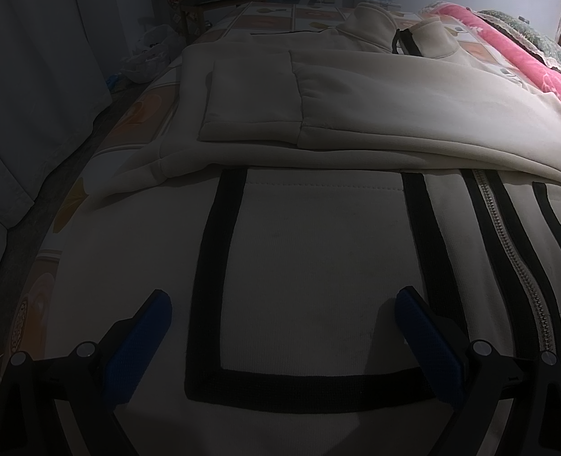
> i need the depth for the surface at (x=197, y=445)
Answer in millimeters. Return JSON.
{"result_mm": 80}
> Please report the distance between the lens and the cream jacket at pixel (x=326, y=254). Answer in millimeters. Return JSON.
{"result_mm": 128}
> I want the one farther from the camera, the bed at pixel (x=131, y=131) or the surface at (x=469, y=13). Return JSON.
{"result": "surface at (x=469, y=13)"}
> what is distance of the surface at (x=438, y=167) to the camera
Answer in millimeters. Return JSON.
{"result_mm": 159}
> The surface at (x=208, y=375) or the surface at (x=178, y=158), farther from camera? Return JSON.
{"result": "surface at (x=178, y=158)"}
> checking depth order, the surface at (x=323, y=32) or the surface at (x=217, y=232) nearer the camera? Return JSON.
{"result": "surface at (x=217, y=232)"}
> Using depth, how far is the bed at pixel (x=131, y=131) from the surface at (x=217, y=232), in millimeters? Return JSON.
{"result_mm": 137}
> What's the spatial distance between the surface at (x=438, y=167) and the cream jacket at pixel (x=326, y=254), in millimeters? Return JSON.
{"result_mm": 101}
